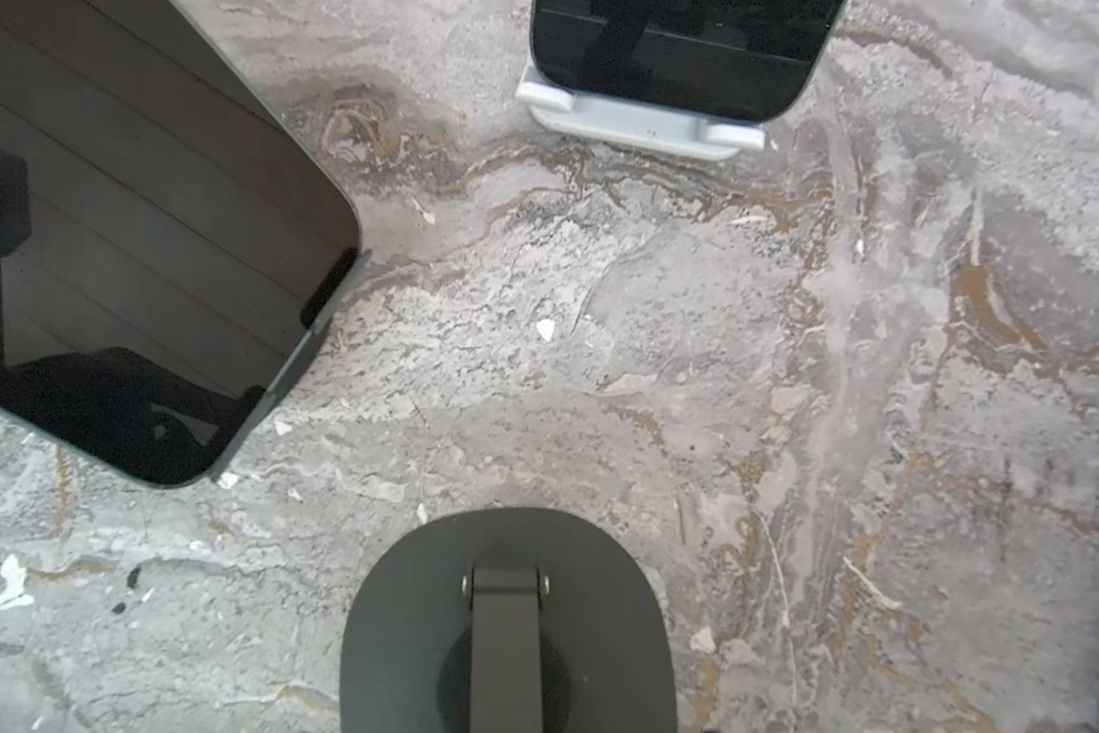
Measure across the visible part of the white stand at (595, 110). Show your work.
Real size ≈ 6.3 cm
Opposite edges: (518, 88), (737, 151)
Size in pixels = √((737 - 518)² + (151 - 88)²) = 228 px
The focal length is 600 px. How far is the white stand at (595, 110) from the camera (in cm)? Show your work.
Distance from the camera = focal length × real size / size in pixels = 600 × 6.3 / 228 = 16.6 cm
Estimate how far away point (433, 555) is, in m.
0.154
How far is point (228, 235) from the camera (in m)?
0.120
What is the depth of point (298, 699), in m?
0.150
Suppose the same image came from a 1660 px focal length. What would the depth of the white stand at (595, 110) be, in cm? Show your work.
Distance from the camera = focal length × real size / size in pixels = 1660 × 6.3 / 228 = 45.9 cm
